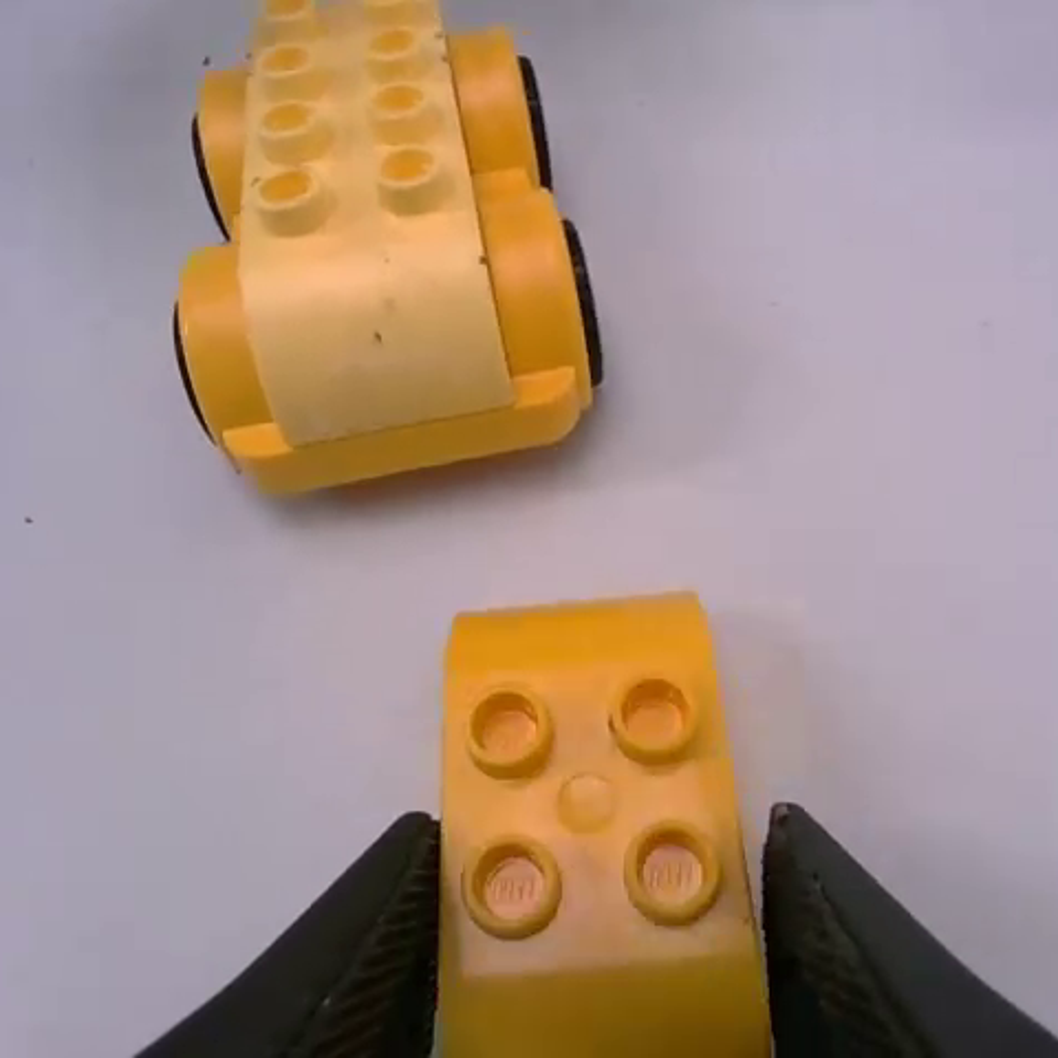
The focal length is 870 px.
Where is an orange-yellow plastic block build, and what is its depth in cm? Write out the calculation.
Location: (600, 937)
Opposite edges: (444, 825), (737, 825)
Apparent span = 737 − 444 = 293 px
Real span ≈ 3.0 cm
Distance from the camera = focal length × real span ÷ apparent span = 870 × 3.0 ÷ 293 = 8.9 cm
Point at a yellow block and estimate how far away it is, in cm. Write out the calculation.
Location: (364, 281)
Opposite edges: (237, 233), (473, 187)
Apparent span = √((473 − 237)² + (233 − 187)²) = 240 px
Real span ≈ 3.2 cm
Distance from the camera = focal length × real span ÷ apparent span = 870 × 3.2 ÷ 240 = 11.6 cm
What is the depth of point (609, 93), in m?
0.193
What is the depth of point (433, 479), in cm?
14.0
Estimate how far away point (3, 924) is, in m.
0.107
